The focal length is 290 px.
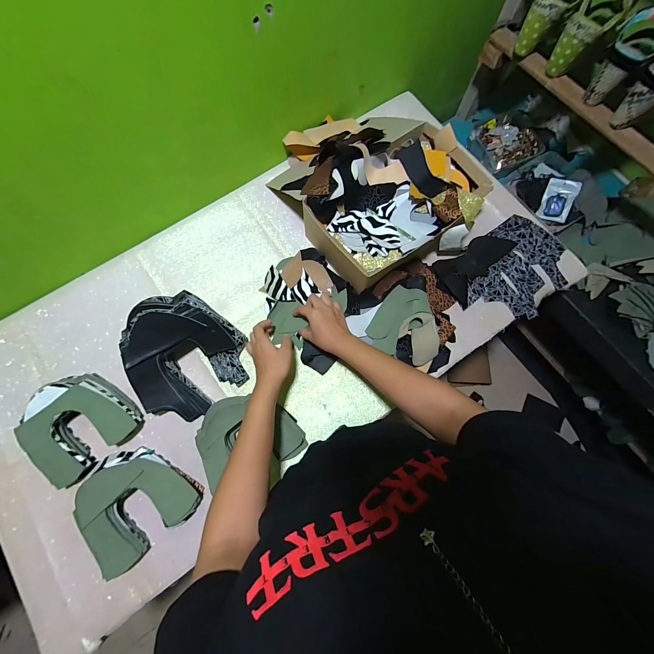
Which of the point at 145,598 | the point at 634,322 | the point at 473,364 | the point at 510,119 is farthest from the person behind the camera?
the point at 473,364

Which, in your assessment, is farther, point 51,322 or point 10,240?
point 51,322

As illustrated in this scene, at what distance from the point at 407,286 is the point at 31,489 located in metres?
0.768

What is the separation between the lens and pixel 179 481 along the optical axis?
1.602 feet

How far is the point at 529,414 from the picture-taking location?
49.47 inches

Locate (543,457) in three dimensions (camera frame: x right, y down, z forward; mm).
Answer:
(878, 526, 1172)

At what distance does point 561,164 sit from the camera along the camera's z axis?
2.611ft

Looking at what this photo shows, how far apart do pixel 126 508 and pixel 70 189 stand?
21.94 inches

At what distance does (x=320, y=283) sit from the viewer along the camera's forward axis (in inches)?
23.33

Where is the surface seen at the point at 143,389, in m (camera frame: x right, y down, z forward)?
(-0.321, 0.110, 0.506)

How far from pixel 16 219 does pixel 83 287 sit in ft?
0.555

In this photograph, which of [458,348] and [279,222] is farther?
[279,222]

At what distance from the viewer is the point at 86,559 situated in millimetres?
484

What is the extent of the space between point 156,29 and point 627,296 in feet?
3.575

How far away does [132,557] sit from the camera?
1.516ft

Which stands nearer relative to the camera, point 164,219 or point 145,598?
point 145,598

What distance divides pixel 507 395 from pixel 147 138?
1431mm

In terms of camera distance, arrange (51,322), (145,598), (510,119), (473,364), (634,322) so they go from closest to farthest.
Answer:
(145,598)
(51,322)
(634,322)
(510,119)
(473,364)

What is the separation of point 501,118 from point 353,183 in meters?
0.570

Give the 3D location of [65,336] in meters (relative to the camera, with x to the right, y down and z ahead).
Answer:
(-0.533, 0.019, 0.590)

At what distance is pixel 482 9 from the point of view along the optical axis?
706 mm

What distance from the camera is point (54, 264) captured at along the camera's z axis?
57.3 cm

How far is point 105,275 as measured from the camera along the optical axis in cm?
61.6
